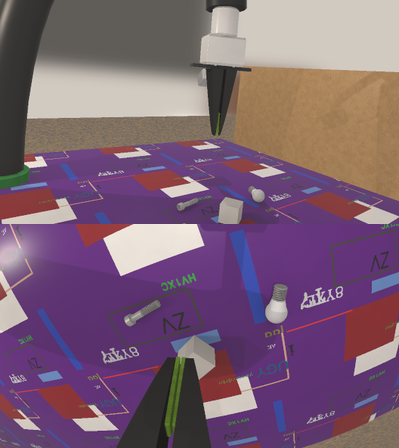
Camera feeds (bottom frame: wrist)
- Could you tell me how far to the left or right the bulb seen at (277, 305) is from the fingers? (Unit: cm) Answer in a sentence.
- In the left-right direction, the bulb seen at (277, 305) is displaced from the claw by 8.3 cm right.
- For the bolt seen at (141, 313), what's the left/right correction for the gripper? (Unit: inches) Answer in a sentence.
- The left/right displacement of the bolt seen at (141, 313) relative to the tool tip is 2.2 in left.
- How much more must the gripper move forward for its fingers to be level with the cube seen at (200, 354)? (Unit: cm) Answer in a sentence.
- In the pointing direction, the distance still to close between the jaws and the cube seen at (200, 354) is 9.4 cm.
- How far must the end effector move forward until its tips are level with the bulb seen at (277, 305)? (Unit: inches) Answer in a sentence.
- The approach-axis offset between the TCP and the bulb seen at (277, 305) is 4.1 in.
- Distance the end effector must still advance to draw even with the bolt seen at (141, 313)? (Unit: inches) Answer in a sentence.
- Ignoring sideways offset, the bolt seen at (141, 313) is ahead of the fingertips along the approach axis by 4.4 in.
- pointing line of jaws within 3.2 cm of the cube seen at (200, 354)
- No.
